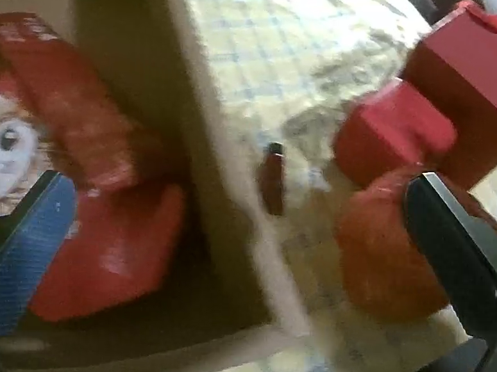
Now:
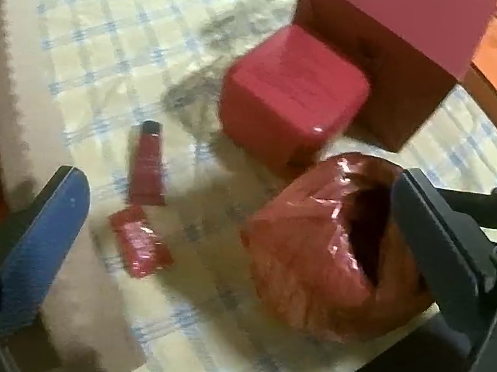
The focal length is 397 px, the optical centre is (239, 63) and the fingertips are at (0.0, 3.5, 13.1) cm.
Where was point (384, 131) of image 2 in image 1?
[459, 176]
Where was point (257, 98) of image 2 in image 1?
[379, 135]
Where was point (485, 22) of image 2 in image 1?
out of view
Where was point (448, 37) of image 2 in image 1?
out of view
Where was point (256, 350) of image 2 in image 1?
[347, 343]
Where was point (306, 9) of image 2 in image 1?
[413, 68]
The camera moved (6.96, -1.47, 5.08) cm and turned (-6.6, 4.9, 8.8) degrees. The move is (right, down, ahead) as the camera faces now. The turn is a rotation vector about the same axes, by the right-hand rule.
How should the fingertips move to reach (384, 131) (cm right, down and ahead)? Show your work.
In image 1: (459, 176)
Lens distortion: too large to triangulate
Estimated depth ≈ 27.8 cm
Right of the camera ≈ 10.8 cm
Down from the camera ≈ 5.1 cm
Offset = (right, down, depth) - fingertips = (10.8, 5.1, 27.8) - (0.0, 3.5, 13.1) = (10.8, 1.6, 14.7) cm
Between the fingers? no
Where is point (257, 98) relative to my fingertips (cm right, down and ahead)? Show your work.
In image 1: (379, 135)
Lens distortion: too large to triangulate
Estimated depth ≈ 22.7 cm
Right of the camera = (x - centre x) × depth / focal length = (257 - 239) × 22.7 / 397 = 1.0 cm
Down from the camera = (y - centre y) × depth / focal length = (98 - 63) × 22.7 / 397 = 2.0 cm
Offset = (right, down, depth) - fingertips = (1.0, 2.0, 22.7) - (0.0, 3.5, 13.1) = (1.0, -1.5, 9.6) cm
Between the fingers? no
